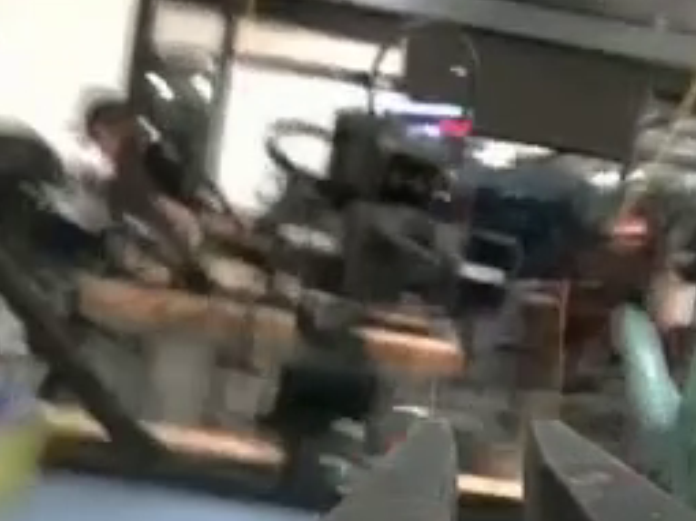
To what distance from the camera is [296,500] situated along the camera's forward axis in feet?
2.453

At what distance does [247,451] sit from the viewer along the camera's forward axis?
31.67 inches

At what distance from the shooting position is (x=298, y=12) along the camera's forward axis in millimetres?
3879

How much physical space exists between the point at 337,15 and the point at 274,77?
41.8cm

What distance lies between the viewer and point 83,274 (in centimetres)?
188.0

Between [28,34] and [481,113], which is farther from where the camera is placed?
[481,113]

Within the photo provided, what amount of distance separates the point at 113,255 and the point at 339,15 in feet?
7.325

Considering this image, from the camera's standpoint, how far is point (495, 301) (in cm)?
70.2

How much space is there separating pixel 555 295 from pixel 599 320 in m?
0.236

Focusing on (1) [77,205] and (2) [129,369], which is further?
(1) [77,205]

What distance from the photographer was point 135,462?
0.750 metres

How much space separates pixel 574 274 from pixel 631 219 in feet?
1.268

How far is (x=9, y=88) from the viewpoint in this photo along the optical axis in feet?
9.710

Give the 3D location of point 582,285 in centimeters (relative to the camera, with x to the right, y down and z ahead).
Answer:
(108.1, 11.3, 399.8)

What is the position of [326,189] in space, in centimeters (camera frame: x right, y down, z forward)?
(-1.5, -5.5, 70.9)

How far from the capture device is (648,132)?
4160 millimetres

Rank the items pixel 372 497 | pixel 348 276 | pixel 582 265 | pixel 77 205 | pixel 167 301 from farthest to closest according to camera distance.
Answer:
pixel 582 265
pixel 77 205
pixel 167 301
pixel 348 276
pixel 372 497

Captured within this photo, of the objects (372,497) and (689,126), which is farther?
(689,126)

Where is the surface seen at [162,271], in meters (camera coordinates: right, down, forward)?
(-0.398, 0.027, 1.981)

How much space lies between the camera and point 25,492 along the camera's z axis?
70.0 cm

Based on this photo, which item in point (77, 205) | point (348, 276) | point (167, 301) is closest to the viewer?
point (348, 276)

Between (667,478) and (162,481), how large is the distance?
0.408m

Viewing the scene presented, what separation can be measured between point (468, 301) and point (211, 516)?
0.871 feet
